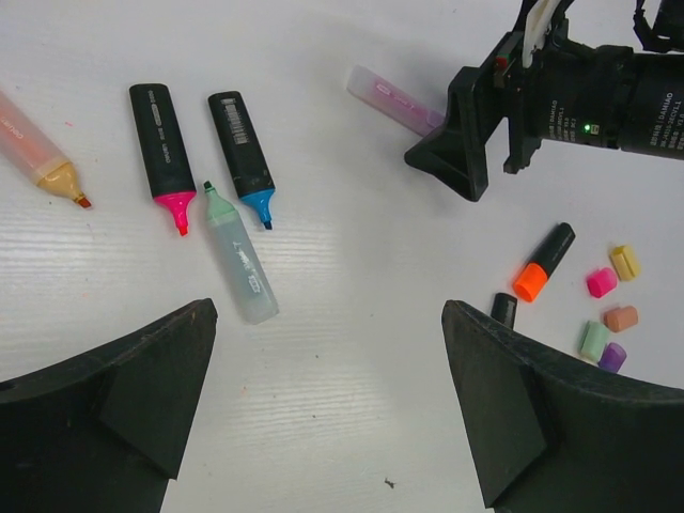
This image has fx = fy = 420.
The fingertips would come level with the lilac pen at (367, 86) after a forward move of 24 cm.
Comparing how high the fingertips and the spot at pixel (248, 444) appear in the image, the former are higher.
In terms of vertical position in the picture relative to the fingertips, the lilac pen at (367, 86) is further up.
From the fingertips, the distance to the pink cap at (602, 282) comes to 43 cm.
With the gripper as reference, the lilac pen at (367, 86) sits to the right.
